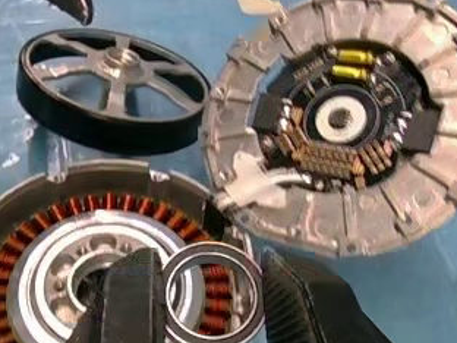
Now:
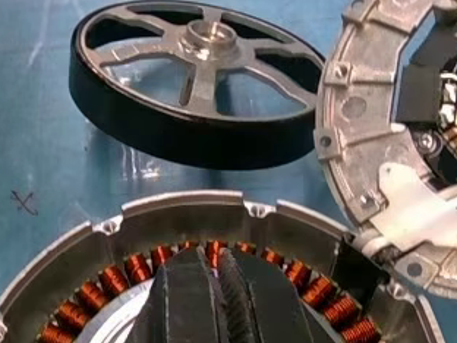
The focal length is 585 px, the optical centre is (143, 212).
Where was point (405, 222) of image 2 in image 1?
[244, 189]
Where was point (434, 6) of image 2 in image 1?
[282, 55]
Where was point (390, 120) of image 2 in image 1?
[246, 125]
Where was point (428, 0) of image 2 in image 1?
[279, 51]
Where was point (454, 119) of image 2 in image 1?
[285, 128]
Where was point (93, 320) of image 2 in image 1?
[39, 235]
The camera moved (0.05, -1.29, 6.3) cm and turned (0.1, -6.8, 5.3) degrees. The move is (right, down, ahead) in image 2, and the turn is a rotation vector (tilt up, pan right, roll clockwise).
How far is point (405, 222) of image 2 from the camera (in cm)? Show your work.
In image 1: (244, 189)
Lens distortion: small
Corrected for the turn = (244, 189) rotated by (-0.1, 6.8, -5.3) degrees = (315, 177)
Parallax in x = 315 - 405 = -90 px
Pixels from centre = 315 - 143 = 172 px
Depth = (focal length * move right - pixels from centre * move ahead) / parallax = (585 * 0.05 - 172 * 6.3) / (-90) = (29.25 - 1083.6) / (-90) = -1054.35 / (-90) = 11.7 cm
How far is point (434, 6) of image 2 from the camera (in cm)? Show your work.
In image 1: (282, 55)
Lens distortion: small
Corrected for the turn = (282, 55) rotated by (-0.1, 6.8, -5.3) degrees = (342, 35)
Parallax in x = 342 - 434 = -92 px
Pixels from centre = 342 - 143 = 199 px
Depth = (focal length * move right - pixels from centre * move ahead) / parallax = (585 * 0.05 - 199 * 6.3) / (-92) = (29.25 - 1253.7) / (-92) = -1224.45 / (-92) = 13.3 cm
